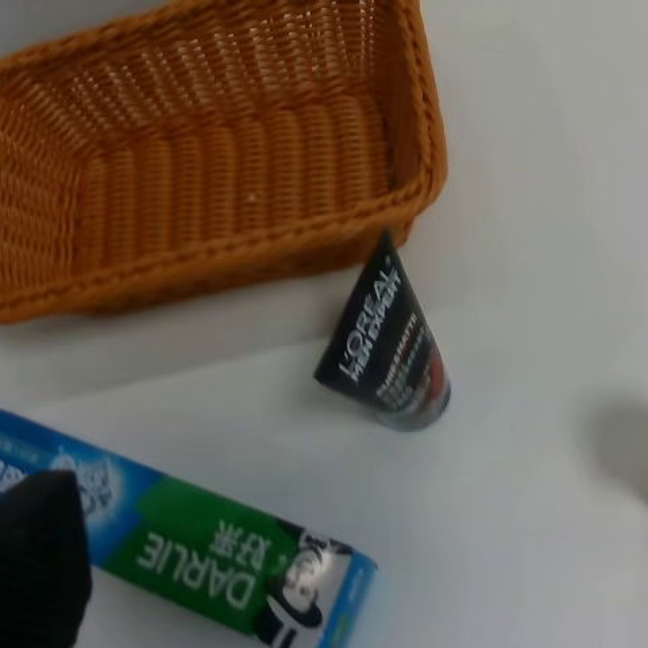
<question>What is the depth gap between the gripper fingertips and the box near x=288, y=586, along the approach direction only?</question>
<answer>22.4 centimetres</answer>
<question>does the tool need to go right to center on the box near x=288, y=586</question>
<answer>no</answer>
